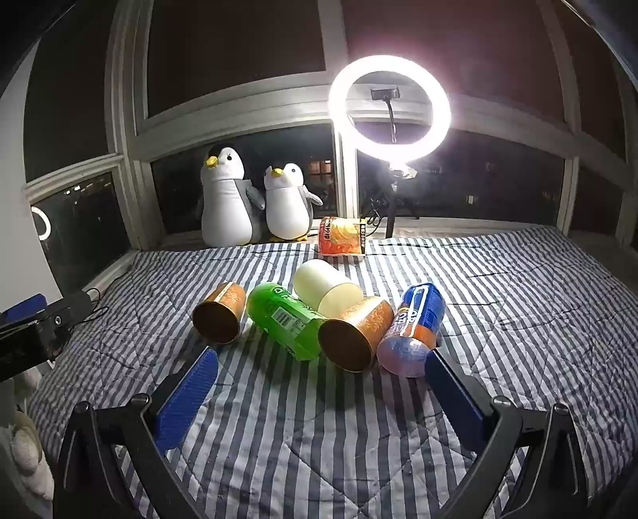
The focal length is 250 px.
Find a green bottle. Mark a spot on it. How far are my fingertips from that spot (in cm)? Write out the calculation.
Where the fingertips would meet: at (321, 345), depth ≈ 12.9 cm
Green bottle: at (286, 319), depth ≈ 29.4 cm
Forward = object depth − fingertip depth = 29.4 − 12.9 = 16.5 cm
Right of the fingertips ≈ -4.1 cm
Down from the fingertips ≈ 1.5 cm
Straight-line distance = √(forward² + right² + down²) = √(16.5² + (-4.1)² + 1.5²) = 17.1 cm
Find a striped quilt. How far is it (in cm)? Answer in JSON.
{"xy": [286, 436], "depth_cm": 21.4}
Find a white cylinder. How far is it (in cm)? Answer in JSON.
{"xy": [319, 285], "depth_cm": 33.6}
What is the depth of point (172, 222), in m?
0.793
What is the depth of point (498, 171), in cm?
59.6
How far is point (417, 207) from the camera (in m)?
0.702
